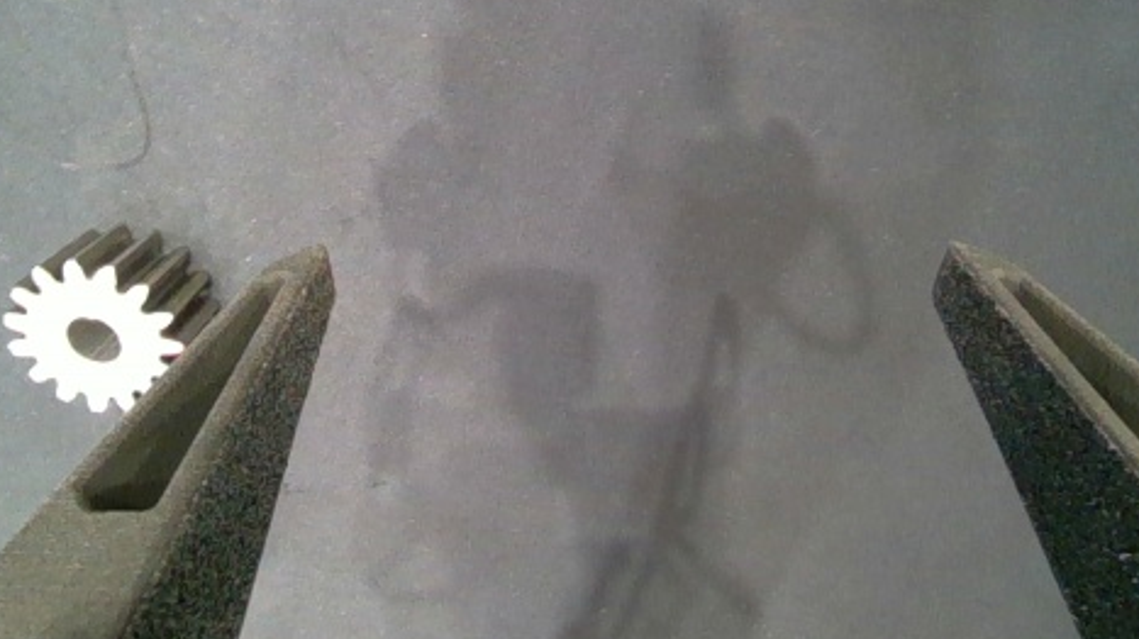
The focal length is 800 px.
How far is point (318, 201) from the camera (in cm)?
24.6
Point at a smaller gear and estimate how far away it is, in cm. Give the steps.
Location: (115, 303)
Edges: (38, 381), (166, 254)
Size in pixels = √((166 − 38)² + (381 − 254)²) = 180 px
True size ≈ 5.3 cm
Depth = focal length × true size ÷ size in pixels = 800 × 5.3 ÷ 180 = 23.6 cm
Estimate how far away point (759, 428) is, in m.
0.286
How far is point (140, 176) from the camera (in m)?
0.242
